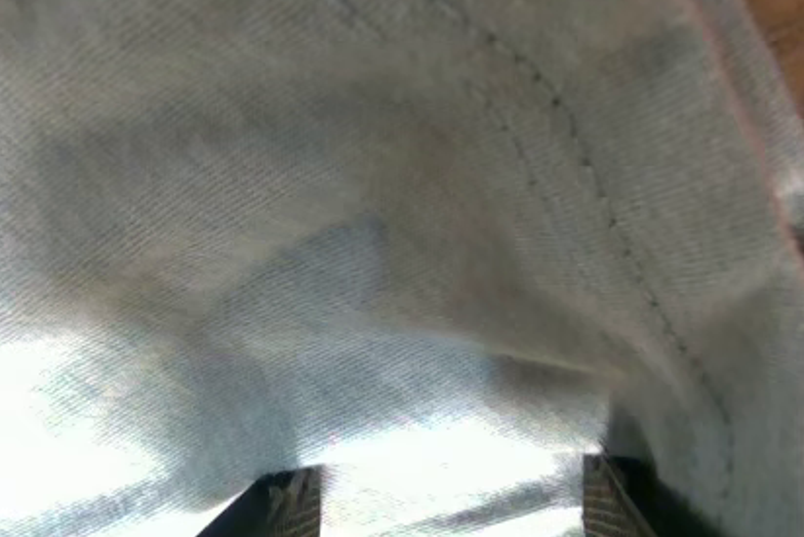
Check whether the cloth at pixel (221, 151) sits less than 30 mm away from the jaw tips. True or false?
Answer:
false
